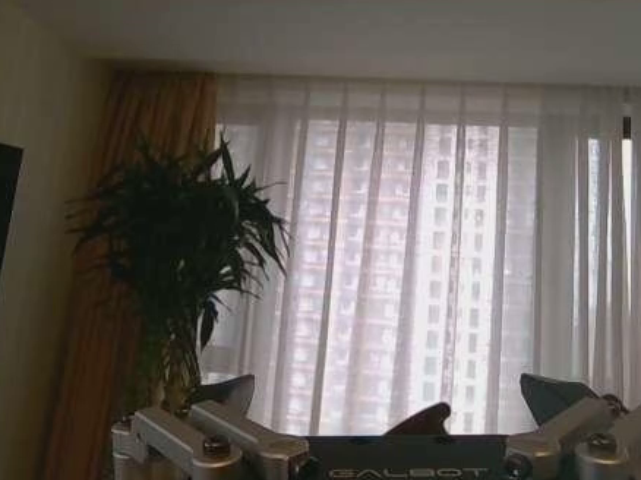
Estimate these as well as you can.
distance camera the plant at pixel (174, 248)
Answer: roughly 6.4 ft
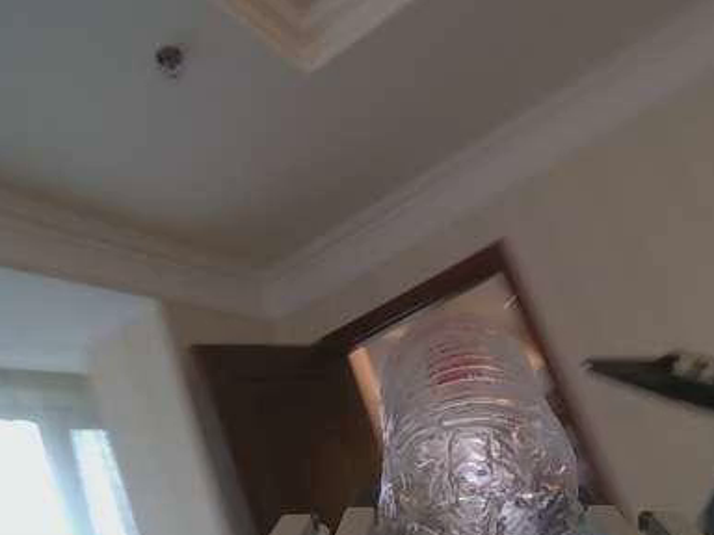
distance camera the surface at (633, 112)
Answer: roughly 8.6 ft
